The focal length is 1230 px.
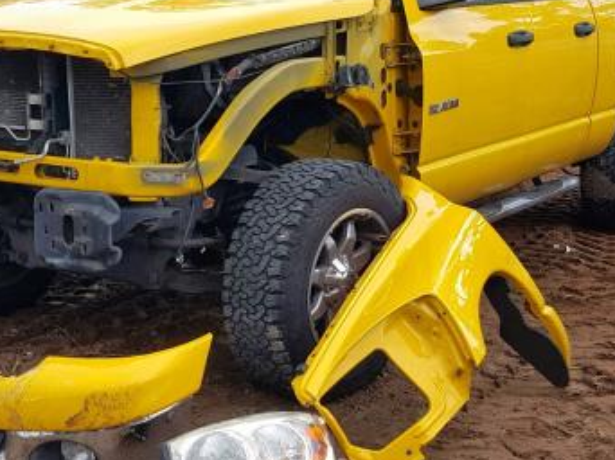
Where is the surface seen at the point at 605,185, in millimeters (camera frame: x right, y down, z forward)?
(1719, -258, 7254)

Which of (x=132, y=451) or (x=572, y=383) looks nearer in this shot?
(x=132, y=451)

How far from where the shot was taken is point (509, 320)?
4.65 m

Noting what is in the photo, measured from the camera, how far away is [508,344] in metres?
4.82

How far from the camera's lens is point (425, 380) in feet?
13.5

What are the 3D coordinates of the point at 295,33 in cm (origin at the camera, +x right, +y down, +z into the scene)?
(-4, -72, 446)

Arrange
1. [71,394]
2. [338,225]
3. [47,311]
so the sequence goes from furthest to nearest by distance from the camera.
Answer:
[47,311], [338,225], [71,394]

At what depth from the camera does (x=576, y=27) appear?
6.40m

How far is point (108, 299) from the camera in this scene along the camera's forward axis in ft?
19.2

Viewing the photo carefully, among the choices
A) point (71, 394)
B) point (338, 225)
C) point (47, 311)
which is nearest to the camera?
point (71, 394)

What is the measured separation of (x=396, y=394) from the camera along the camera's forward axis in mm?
4641

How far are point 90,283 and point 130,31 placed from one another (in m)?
2.41

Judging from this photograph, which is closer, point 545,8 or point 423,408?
point 423,408

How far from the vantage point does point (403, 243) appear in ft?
14.1

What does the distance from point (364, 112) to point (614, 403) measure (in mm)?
1452

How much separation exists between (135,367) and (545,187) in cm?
361

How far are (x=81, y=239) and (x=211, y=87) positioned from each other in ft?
2.34

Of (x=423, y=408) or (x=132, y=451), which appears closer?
(x=132, y=451)

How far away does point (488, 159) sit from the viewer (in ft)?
18.8

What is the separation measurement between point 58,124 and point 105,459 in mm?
1190

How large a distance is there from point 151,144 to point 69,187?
0.33m

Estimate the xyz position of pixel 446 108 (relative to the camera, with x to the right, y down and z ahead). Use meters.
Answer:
(0.59, -0.52, 5.28)

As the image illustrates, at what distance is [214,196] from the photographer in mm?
4513
